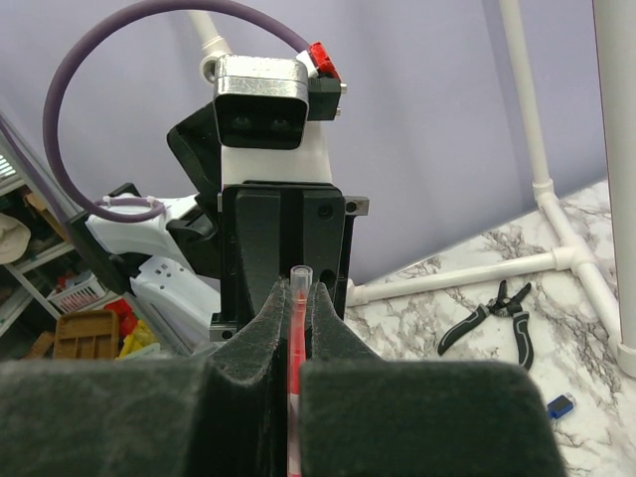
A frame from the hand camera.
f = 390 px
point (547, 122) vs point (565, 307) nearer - point (565, 307)
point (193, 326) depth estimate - 0.484 m
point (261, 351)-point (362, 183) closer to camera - point (261, 351)
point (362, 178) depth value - 0.701 m
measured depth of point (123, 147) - 0.620 m
